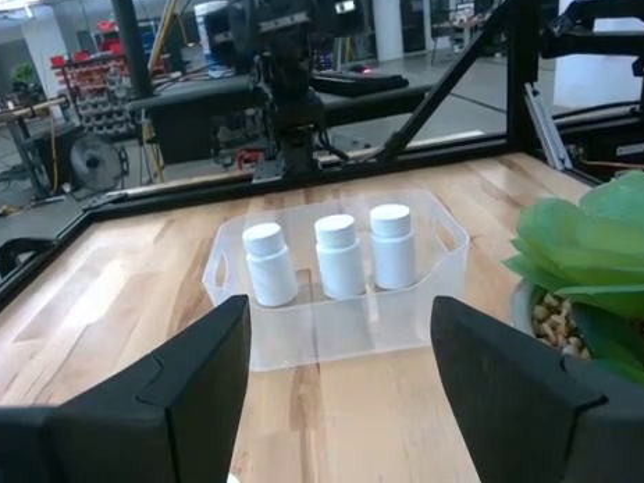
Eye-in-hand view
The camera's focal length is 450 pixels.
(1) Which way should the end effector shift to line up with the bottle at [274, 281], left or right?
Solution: left
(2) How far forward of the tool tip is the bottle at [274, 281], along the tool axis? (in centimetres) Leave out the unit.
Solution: 29.2
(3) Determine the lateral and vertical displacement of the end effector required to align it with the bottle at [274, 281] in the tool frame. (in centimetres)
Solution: left by 3.7 and down by 13.1
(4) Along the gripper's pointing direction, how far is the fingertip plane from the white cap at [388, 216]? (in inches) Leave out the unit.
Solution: 11.4
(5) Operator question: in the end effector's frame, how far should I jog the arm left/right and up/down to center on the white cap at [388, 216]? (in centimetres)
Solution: right by 6.7 and down by 6.5
